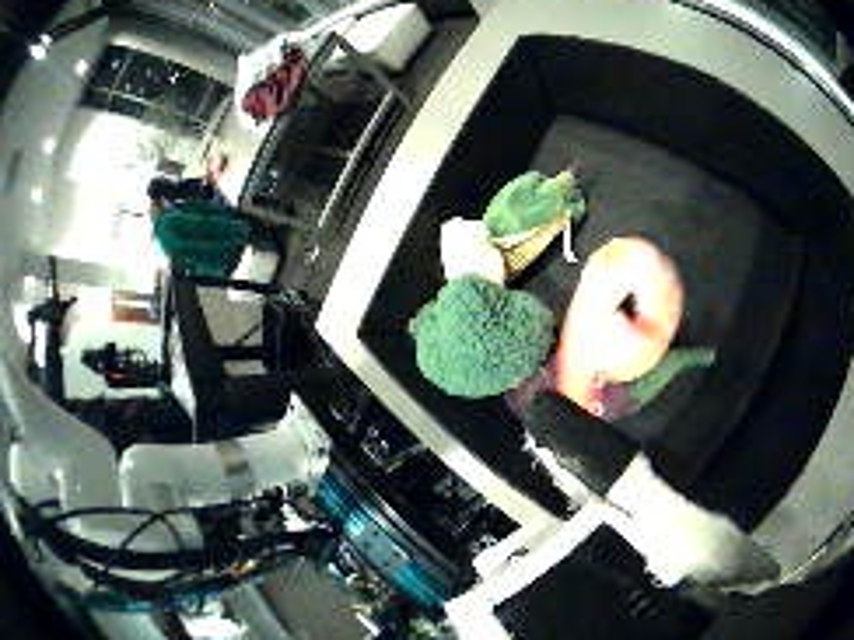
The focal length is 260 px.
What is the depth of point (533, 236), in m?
0.252
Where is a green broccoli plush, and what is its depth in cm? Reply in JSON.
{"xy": [481, 337], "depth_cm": 17.7}
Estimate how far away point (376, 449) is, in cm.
40.9
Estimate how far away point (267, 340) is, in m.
1.290
